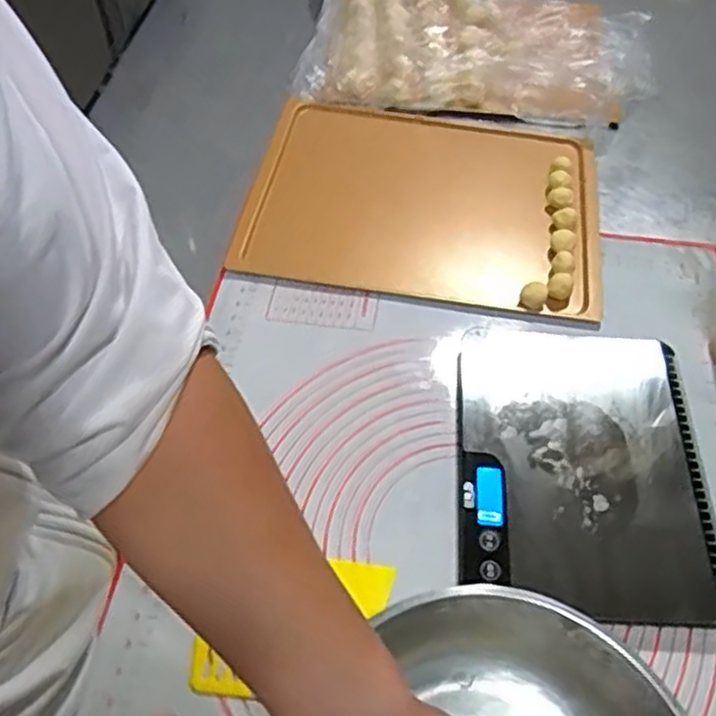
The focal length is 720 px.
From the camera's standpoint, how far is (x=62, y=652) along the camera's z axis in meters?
0.55

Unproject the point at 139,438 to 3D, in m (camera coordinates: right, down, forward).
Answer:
(-0.092, 0.032, 0.334)

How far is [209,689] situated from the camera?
1.967ft

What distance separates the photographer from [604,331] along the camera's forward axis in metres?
0.81

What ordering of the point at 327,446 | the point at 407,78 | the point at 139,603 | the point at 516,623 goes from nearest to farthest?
the point at 516,623, the point at 139,603, the point at 327,446, the point at 407,78

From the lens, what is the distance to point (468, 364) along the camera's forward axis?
752 millimetres

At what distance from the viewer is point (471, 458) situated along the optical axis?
69.1 cm

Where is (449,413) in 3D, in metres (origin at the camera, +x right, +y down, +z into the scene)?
(0.094, 0.051, 0.727)

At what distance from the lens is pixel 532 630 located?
0.57 m

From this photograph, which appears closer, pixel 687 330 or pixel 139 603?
pixel 139 603

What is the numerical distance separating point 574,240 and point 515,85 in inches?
10.79

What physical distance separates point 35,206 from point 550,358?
1.902 ft

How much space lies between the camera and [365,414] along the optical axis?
0.74 metres

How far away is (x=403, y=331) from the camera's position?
78.8 centimetres

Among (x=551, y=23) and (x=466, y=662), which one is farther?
(x=551, y=23)

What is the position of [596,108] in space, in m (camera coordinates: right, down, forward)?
(0.331, -0.345, 0.930)

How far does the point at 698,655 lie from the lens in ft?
2.04

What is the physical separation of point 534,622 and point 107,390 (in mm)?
394

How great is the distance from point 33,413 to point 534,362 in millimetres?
538

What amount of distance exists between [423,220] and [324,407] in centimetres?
31.4

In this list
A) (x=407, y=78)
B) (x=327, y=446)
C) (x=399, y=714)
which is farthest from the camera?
(x=407, y=78)

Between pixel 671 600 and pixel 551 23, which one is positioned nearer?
pixel 671 600

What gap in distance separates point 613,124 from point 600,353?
0.41 meters
